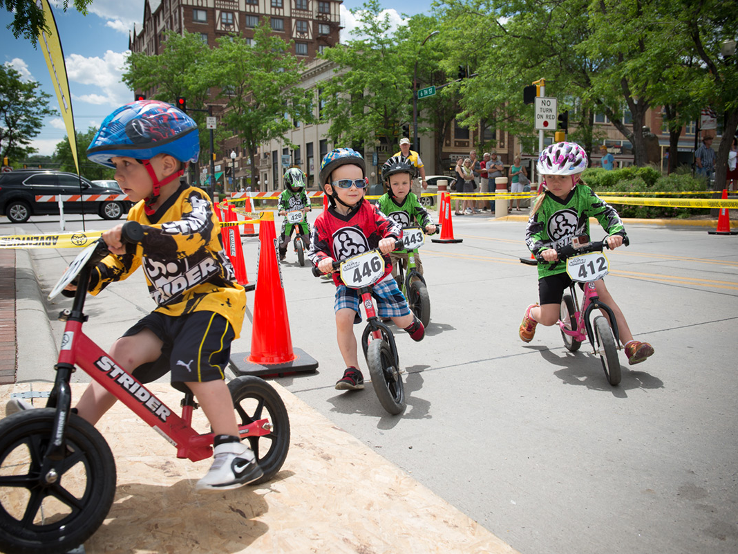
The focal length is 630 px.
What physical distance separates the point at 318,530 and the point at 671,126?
2386 centimetres

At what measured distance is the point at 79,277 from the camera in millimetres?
2332

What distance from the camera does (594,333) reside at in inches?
180

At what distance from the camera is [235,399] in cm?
277

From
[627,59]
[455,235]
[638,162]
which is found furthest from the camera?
[638,162]

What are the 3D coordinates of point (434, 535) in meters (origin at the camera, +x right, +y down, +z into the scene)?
(0.26, 1.00, 2.44)

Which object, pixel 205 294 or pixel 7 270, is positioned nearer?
pixel 205 294

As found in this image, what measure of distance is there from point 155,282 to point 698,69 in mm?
17292

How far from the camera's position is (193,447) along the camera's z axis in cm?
258

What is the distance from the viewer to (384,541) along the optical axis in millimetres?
2389

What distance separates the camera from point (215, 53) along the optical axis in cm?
4843

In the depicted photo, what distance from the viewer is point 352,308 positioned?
13.8 feet

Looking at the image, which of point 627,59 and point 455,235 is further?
point 627,59

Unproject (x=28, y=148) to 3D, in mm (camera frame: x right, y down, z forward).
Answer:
(-20144, -7608, 37008)

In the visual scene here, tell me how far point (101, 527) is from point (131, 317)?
4.65 m

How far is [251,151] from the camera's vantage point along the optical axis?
50510 mm

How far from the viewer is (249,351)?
523cm

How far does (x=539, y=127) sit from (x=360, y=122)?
2796 cm

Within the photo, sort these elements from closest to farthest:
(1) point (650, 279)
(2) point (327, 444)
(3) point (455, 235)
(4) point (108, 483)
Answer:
1. (4) point (108, 483)
2. (2) point (327, 444)
3. (1) point (650, 279)
4. (3) point (455, 235)

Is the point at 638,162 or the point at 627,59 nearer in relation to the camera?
the point at 627,59

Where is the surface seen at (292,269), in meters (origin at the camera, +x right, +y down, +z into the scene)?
(-1.28, -0.13, 10.53)

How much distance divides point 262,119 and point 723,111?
37745mm

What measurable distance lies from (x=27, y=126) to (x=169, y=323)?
1433 inches
